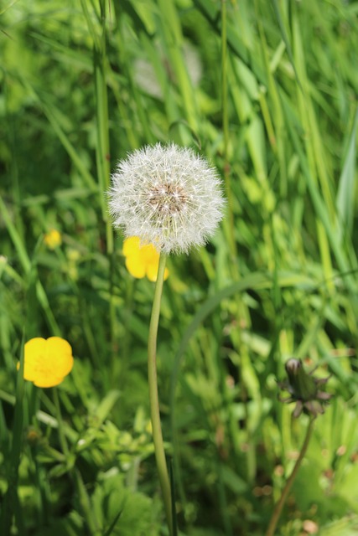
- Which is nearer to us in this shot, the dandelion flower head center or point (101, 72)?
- The dandelion flower head center
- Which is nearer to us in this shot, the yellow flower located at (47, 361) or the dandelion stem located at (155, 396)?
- The dandelion stem
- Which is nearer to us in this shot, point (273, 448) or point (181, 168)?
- Point (181, 168)
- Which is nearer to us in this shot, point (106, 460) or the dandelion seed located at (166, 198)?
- The dandelion seed located at (166, 198)
